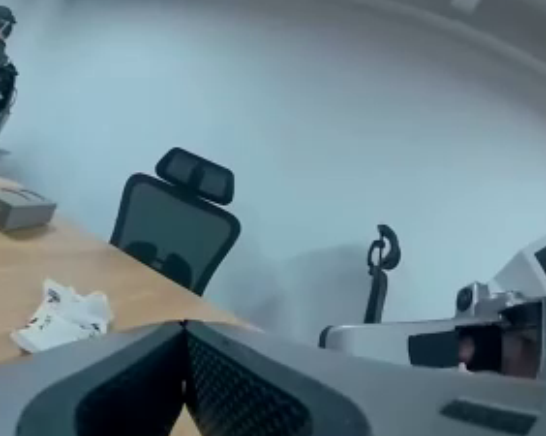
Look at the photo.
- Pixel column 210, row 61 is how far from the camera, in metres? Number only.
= 1.738
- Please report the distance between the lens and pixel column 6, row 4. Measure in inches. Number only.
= 58.4
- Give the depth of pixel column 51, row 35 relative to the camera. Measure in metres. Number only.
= 1.841
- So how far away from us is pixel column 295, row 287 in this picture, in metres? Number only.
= 1.606
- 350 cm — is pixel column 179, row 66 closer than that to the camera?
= yep
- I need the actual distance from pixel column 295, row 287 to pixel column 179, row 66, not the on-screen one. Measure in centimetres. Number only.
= 158.3
